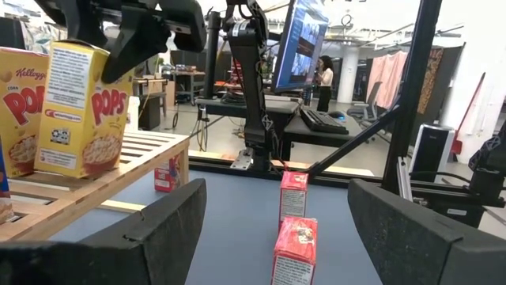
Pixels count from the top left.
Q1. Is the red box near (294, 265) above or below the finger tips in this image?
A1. Below

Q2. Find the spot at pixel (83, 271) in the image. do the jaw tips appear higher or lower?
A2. Higher

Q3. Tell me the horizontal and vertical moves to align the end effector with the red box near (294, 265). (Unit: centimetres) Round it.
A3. Right by 3 centimeters, down by 14 centimeters

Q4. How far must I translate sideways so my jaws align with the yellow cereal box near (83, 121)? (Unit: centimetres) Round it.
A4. Left by 17 centimeters

